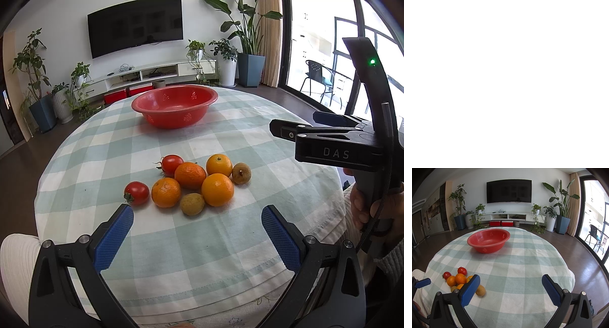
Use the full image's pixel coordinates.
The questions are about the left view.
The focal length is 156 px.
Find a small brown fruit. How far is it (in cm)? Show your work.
Position in the image: (192, 203)
Edges: (181, 209), (202, 198)
Apparent span = sqrt((202 - 181)^2 + (209 - 198)^2) = 24 px
Physical span ≈ 2.7 cm
Distance = focal length * physical span / apparent span = 156 * 2.7 / 24 = 17.6 cm
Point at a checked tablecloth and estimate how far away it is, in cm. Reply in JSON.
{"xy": [227, 131], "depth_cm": 30.5}
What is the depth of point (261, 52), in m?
1.924
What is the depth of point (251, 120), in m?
0.343
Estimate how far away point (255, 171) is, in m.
0.226
